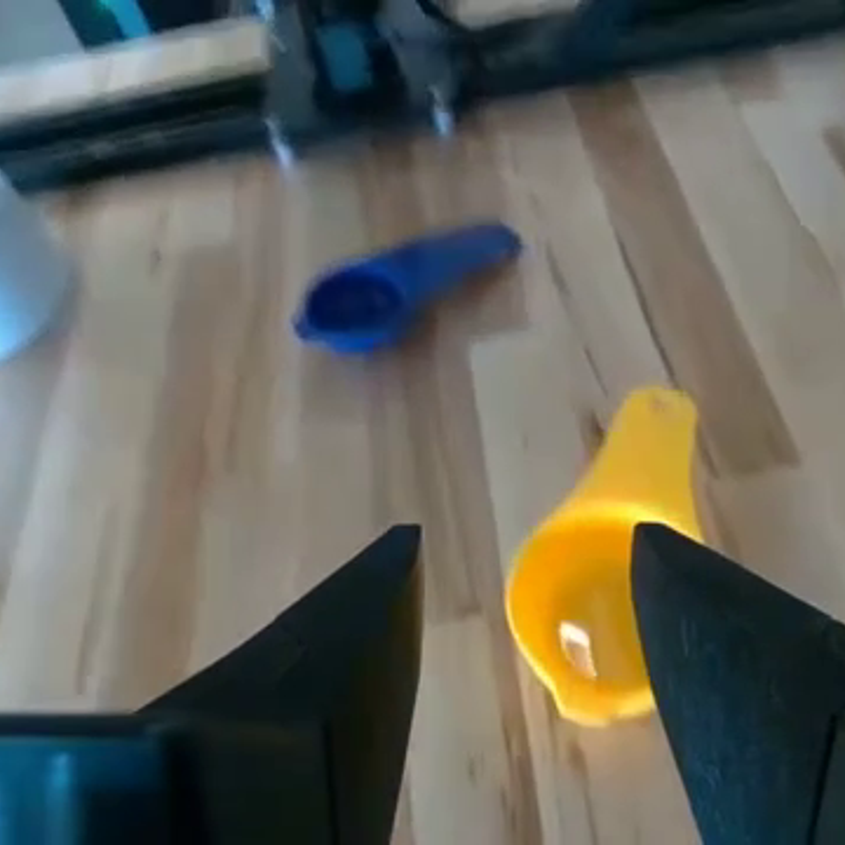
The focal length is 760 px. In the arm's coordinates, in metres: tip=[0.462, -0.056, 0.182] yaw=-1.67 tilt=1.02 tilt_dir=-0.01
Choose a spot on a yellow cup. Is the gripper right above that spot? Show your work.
Yellow cup: at (599, 585)
Spot straight below the gripper: (587, 825)
Error right in the picture ≈ 0.013 m
Error up in the picture ≈ 0.073 m
Picture right, in the arm's axes = (cos(yaw), sin(yaw)) = (cos(-1.67), sin(-1.67)) = (-0.099, -0.995)
Picture up, in the arm's axes = (-sin(yaw), cos(yaw)) = (0.995, -0.099)
Move = error right × picture right + error up × picture up = 0.013 × (-0.099, -0.995) + 0.073 × (0.995, -0.099) = (0.071, -0.020) m
New position = tip + move = (0.462, -0.056) + (0.071, -0.020) = (0.533, -0.076) m
Distance to move = √(0.071² + (-0.020)²) = 0.074 m
Lined up (within 0.02 m)? 0.074 ≥ 0.02, so no
